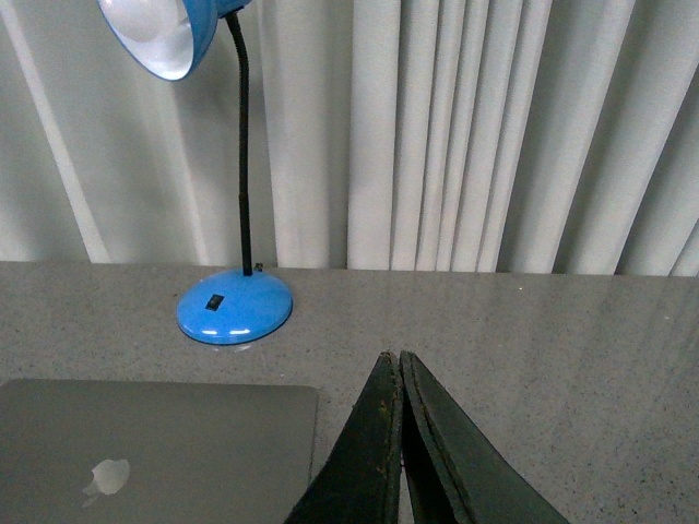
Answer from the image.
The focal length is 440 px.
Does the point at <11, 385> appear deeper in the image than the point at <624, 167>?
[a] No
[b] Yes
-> [a] No
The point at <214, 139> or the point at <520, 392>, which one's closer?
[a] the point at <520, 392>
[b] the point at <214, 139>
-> [a] the point at <520, 392>
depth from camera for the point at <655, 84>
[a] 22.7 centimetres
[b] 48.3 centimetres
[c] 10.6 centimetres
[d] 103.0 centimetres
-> [b] 48.3 centimetres
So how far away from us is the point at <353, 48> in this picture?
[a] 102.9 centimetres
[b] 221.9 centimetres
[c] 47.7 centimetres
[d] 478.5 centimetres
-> [c] 47.7 centimetres
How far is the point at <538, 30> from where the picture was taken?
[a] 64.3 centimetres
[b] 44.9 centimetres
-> [b] 44.9 centimetres
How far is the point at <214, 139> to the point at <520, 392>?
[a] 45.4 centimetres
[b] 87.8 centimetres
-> [a] 45.4 centimetres
